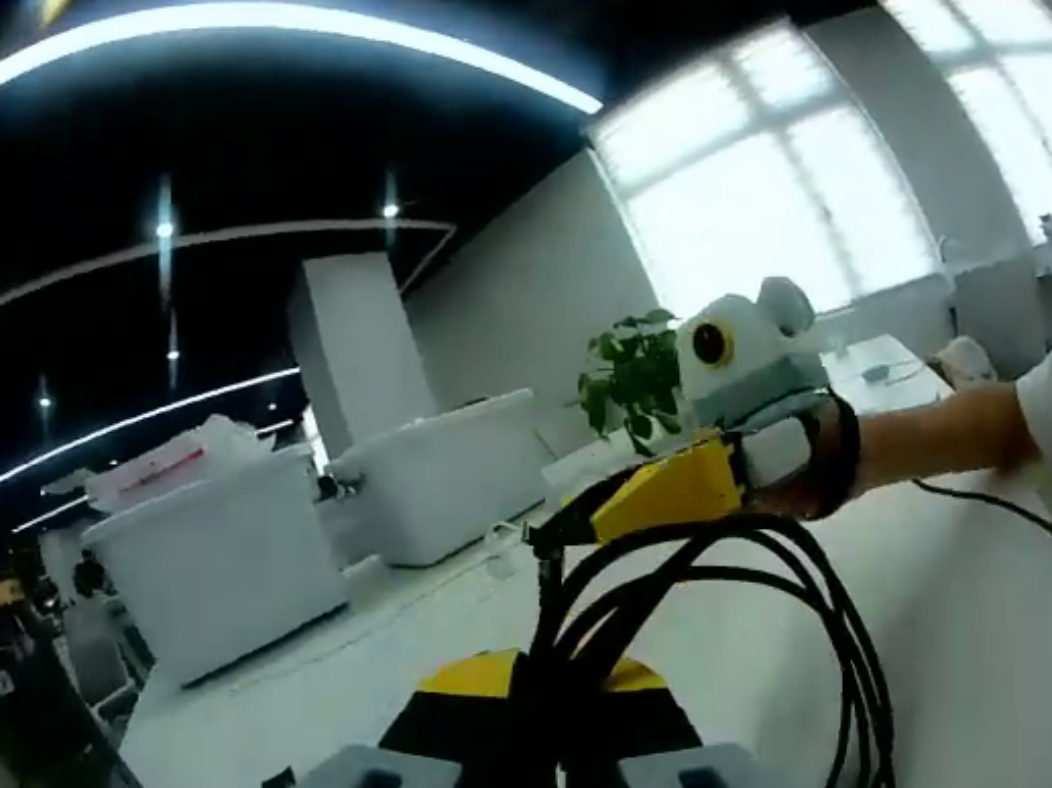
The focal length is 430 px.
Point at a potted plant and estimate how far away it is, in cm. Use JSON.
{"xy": [633, 381], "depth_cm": 95.7}
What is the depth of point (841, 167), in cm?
154.9
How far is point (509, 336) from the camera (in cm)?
350.3
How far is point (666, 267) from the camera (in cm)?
247.6
